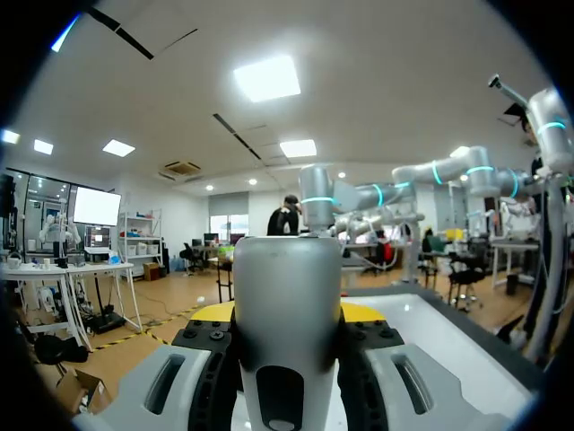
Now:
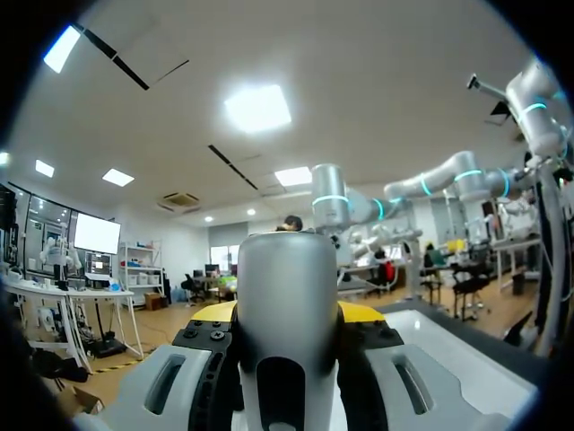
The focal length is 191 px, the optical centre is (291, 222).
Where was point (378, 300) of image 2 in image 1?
[374, 279]
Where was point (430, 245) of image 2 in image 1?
[429, 230]
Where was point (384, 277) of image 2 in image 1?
[382, 256]
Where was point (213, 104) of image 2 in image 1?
[221, 73]
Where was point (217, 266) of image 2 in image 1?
[216, 235]
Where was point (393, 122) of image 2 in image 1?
[404, 104]
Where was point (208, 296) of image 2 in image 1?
[206, 266]
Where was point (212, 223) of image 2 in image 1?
[213, 191]
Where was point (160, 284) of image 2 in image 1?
[158, 253]
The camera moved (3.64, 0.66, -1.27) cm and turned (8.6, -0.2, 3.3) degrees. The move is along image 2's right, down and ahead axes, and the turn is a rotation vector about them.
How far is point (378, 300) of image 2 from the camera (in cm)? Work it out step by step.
In image 1: (374, 279)
Lens distortion: too large to triangulate
Depth by eye ≈ 337.0 cm
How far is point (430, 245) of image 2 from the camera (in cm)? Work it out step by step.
In image 1: (429, 230)
Lens distortion: too large to triangulate
Depth by eye ≈ 363.3 cm
